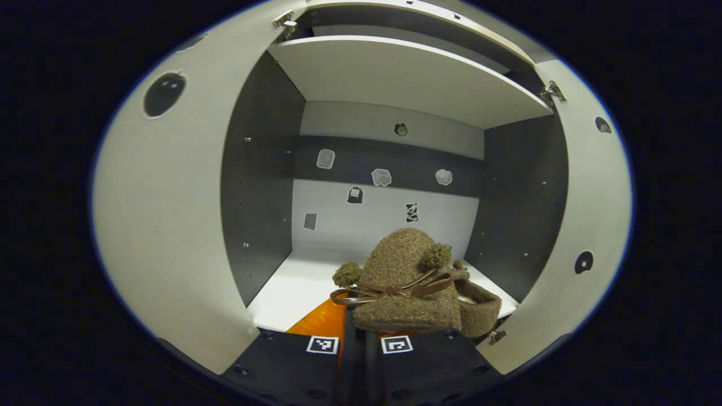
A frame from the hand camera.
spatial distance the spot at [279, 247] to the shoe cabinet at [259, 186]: 17.5 centimeters
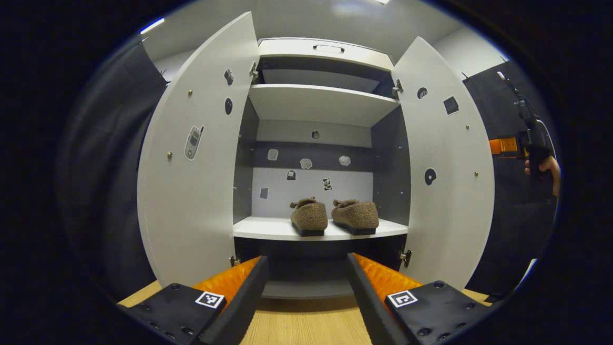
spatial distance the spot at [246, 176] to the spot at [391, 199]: 53.5 centimeters
